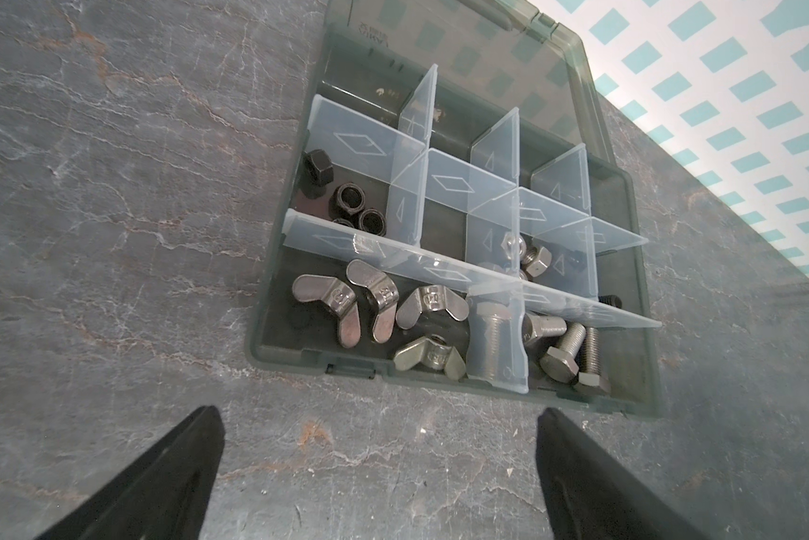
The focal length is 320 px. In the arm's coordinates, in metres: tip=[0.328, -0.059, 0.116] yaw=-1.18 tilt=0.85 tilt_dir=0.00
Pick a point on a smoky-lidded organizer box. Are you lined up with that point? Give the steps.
Smoky-lidded organizer box: pixel (452, 116)
Where the gripper would land if lowered vertically: (299, 390)
Offset right in the image ≈ 0.106 m
Offset up in the image ≈ 0.191 m
Image right, in the arm's axes = (cos(yaw), sin(yaw)) = (cos(-1.18), sin(-1.18)) = (0.381, -0.925)
Image up, in the arm's axes = (-sin(yaw), cos(yaw)) = (0.925, 0.381)
Move = offset right · image right + offset up · image up = 0.106 · (0.381, -0.925) + 0.191 · (0.925, 0.381) = (0.217, -0.025) m
New position = tip + move = (0.328, -0.059) + (0.217, -0.025) = (0.545, -0.084) m
Distance to move = √(0.217² + (-0.025)²) = 0.218 m
Lined up (within 0.02 m)? 0.218 ≥ 0.02, so no
